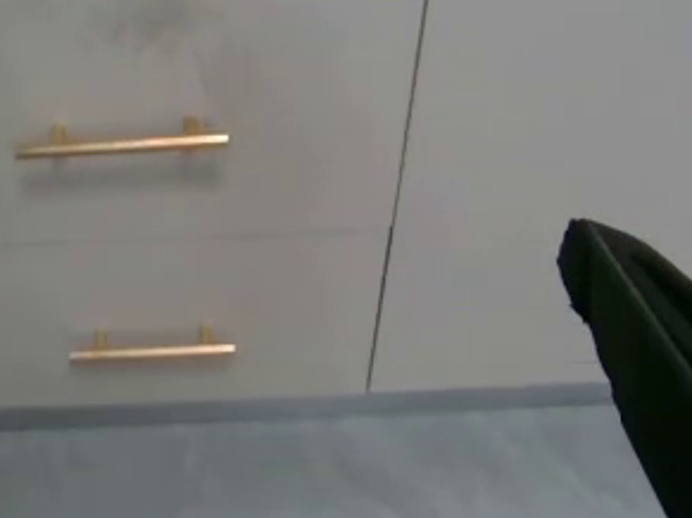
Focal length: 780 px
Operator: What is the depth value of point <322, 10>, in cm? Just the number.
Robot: 51
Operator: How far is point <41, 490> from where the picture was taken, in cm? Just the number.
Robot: 76
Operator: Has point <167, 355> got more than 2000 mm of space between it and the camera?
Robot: No
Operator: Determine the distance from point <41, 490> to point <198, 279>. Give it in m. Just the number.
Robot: 0.30
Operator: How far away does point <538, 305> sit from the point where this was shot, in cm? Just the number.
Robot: 77
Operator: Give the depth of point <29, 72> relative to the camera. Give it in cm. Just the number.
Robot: 49
